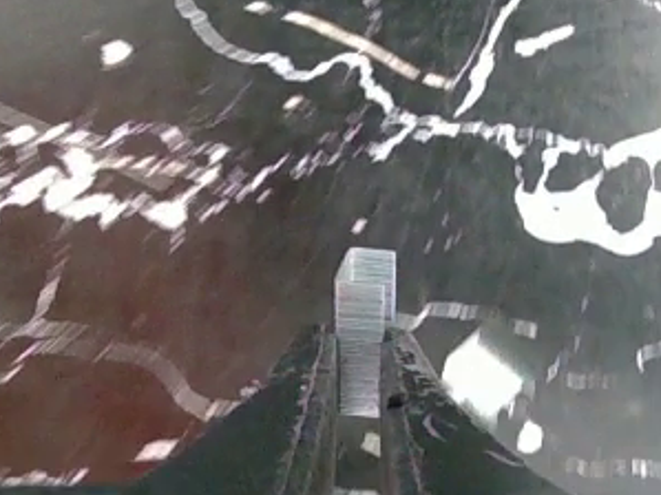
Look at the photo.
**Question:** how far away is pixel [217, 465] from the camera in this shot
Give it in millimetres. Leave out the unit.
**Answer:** 87

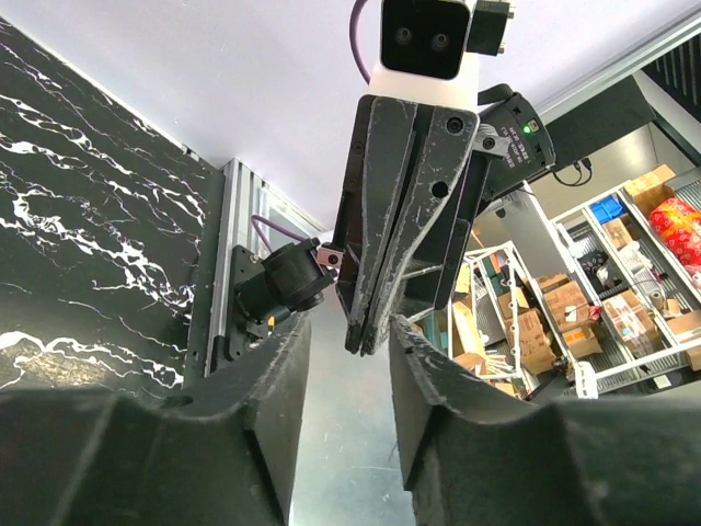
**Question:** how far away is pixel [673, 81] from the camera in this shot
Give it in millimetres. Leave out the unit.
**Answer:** 3832

